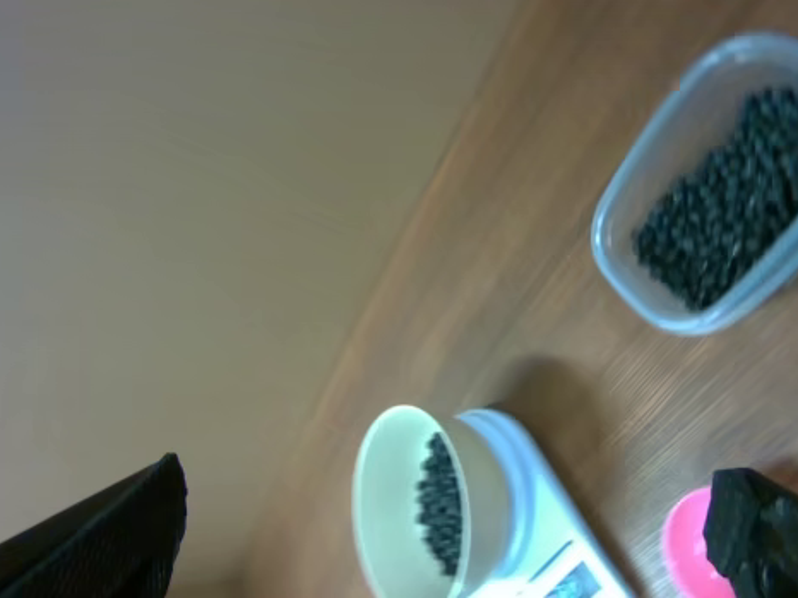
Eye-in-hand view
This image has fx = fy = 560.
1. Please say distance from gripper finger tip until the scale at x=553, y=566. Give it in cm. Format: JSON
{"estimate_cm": 38.1}
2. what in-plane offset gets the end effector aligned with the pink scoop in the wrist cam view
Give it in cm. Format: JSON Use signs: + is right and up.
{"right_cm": 14.3, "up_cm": -21.6}
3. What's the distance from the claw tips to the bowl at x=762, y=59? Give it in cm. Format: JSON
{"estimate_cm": 30.6}
